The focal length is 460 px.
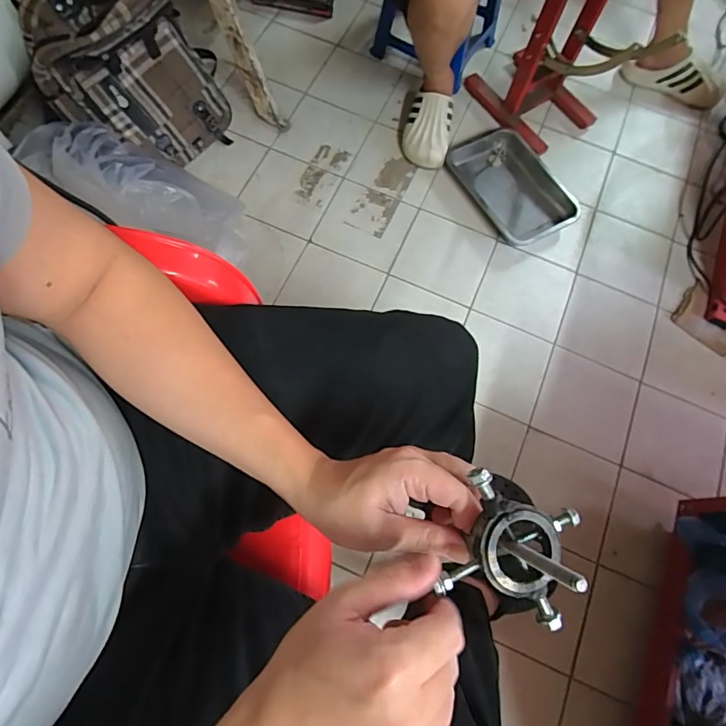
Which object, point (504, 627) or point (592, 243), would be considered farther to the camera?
point (592, 243)

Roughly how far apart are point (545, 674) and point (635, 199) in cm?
103.6

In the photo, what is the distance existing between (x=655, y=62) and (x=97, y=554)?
59.78 inches

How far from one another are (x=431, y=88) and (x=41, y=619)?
114.3 centimetres

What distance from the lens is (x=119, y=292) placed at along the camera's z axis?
0.31 metres

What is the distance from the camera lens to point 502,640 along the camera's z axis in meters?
0.80

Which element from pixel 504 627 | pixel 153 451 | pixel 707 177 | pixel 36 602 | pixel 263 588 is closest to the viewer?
pixel 36 602

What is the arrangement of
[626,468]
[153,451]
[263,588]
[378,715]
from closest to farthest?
1. [378,715]
2. [153,451]
3. [263,588]
4. [626,468]

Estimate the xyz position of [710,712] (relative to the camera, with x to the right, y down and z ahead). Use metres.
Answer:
(0.516, 0.519, 0.687)

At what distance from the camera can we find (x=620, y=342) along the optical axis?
995 mm

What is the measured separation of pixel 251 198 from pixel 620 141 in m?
0.92

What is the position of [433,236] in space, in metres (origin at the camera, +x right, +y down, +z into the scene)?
(0.162, -0.291, 1.067)

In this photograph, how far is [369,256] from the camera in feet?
3.42

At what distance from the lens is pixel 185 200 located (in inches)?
31.62

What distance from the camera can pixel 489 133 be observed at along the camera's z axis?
111.7 centimetres

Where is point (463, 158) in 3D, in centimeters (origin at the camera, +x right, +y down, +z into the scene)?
(24.3, -49.4, 111.8)

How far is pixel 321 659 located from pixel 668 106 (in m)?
1.49

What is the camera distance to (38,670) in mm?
255

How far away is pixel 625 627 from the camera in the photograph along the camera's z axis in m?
0.81

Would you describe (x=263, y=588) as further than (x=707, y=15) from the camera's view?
No

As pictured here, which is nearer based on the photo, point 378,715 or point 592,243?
point 378,715

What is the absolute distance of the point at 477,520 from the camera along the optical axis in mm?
275

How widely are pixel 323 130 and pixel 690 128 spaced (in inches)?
36.80
